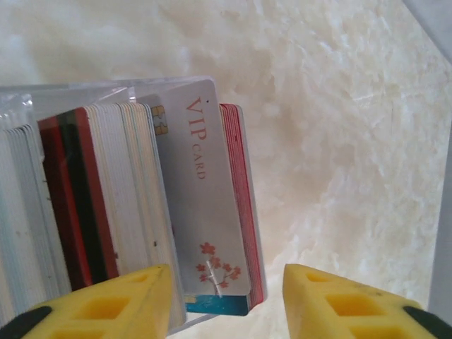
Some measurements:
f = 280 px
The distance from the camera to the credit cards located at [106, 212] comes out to 8.4 cm.
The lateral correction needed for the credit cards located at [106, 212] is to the left.
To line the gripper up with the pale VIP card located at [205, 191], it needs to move 0.8 cm left.
